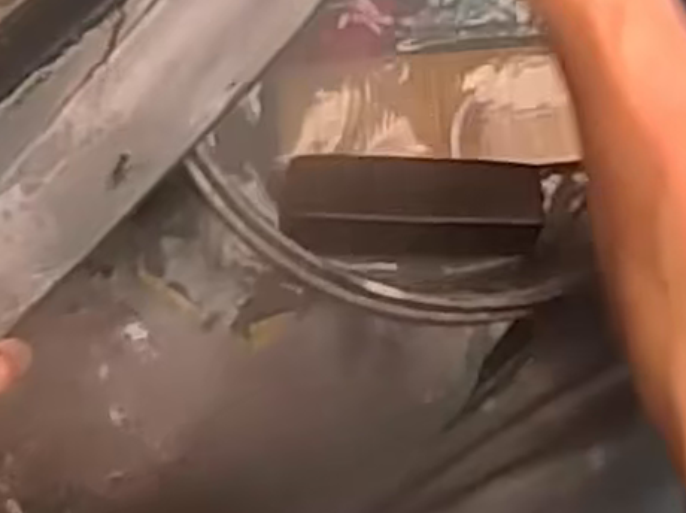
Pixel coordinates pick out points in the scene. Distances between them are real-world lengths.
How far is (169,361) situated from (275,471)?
113 mm

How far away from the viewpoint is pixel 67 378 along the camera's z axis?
81.6 cm

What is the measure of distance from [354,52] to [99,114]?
0.25 m

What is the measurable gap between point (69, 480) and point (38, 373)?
0.08m

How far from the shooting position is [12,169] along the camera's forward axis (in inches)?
19.25

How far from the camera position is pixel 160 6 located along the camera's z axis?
1.636 feet

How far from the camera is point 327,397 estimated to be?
0.85m

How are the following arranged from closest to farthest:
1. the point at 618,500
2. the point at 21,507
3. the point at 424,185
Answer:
the point at 618,500, the point at 424,185, the point at 21,507

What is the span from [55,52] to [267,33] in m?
0.09

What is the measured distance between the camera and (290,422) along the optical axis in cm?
84.5

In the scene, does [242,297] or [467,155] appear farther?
[242,297]

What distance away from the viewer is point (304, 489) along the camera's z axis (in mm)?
851

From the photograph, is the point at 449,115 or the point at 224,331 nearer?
the point at 449,115

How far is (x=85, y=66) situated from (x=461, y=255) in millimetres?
308

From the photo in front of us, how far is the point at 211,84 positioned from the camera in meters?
0.51

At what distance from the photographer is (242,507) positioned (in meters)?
0.84

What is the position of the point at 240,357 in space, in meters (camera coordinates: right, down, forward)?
(-0.074, 0.073, 0.830)

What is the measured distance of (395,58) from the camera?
0.72m

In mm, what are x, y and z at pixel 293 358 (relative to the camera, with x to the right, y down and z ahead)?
(-37, 75, 840)

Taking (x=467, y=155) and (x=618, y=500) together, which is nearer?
(x=618, y=500)

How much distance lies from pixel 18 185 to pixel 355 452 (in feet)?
1.44

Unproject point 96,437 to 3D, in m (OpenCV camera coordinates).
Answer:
(-0.175, 0.128, 0.816)

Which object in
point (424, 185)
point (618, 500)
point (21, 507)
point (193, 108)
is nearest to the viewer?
point (618, 500)
